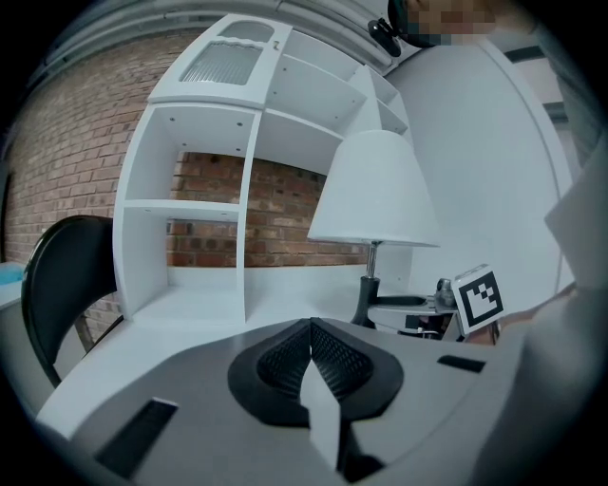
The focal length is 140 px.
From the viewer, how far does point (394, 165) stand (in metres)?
0.152

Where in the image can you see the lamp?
[372,191]

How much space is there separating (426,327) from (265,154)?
0.616 meters

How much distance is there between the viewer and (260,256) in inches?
22.80

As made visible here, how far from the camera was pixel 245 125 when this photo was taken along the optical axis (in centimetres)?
28.7

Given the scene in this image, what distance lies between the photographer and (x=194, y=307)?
0.962ft

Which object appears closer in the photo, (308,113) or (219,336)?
(219,336)

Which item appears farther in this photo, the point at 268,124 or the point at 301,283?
the point at 301,283

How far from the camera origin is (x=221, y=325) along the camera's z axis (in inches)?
10.20

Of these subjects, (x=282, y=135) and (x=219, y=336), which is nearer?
(x=219, y=336)

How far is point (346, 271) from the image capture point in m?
0.690

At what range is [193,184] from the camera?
0.444 meters

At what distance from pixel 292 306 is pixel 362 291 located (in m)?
0.243

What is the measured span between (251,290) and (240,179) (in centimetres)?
43.3

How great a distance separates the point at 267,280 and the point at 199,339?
0.331 m

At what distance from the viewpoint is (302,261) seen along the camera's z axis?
66.2 cm

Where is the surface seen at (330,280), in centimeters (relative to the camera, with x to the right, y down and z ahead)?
(11.3, 16.6, 64.9)

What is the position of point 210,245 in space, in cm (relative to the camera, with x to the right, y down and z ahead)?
(-36.4, 0.2, 49.0)
